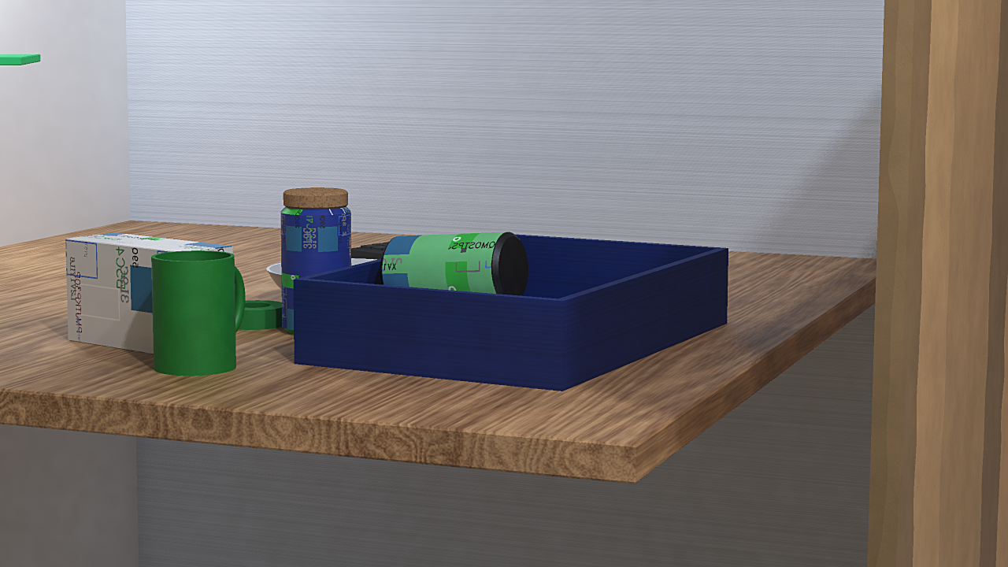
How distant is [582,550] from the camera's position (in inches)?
105.36

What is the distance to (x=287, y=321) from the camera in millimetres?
1930

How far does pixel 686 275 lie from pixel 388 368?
0.321 metres

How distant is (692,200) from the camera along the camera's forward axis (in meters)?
2.557

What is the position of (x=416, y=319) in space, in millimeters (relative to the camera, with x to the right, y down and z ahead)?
(-74, 30, 1725)

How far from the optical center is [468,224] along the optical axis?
267.2 cm

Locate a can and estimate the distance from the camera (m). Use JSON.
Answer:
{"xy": [457, 262], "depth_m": 1.811}

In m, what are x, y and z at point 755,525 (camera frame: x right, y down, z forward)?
(0.319, 0.307, 2.585)

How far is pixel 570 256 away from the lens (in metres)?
2.065

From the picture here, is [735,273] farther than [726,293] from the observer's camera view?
Yes

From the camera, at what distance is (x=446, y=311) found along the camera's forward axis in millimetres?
1711

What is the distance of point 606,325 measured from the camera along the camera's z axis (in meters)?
1.743

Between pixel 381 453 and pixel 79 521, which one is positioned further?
pixel 79 521

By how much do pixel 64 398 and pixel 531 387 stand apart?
380 mm

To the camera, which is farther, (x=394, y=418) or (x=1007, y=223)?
(x=1007, y=223)

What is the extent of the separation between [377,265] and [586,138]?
76.2 centimetres

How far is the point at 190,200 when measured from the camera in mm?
2817

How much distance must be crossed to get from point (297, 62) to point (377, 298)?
1.050 meters
